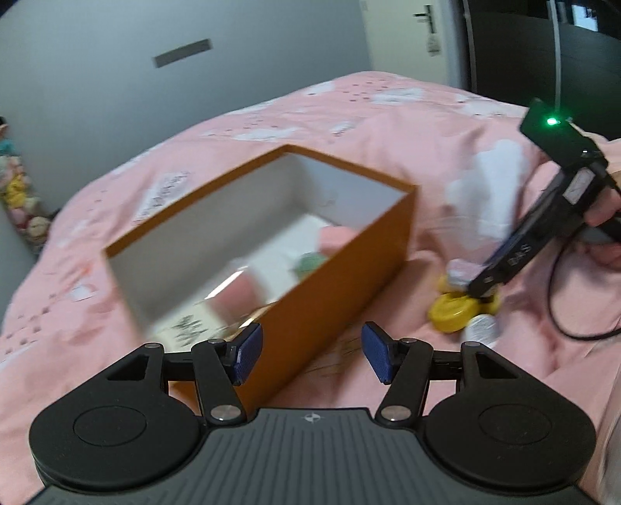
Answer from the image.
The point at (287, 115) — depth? 93 centimeters
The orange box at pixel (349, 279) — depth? 25 centimeters
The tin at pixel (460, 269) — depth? 27 centimeters
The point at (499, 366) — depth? 7 centimeters
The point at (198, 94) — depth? 168 centimeters
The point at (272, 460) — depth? 5 centimeters
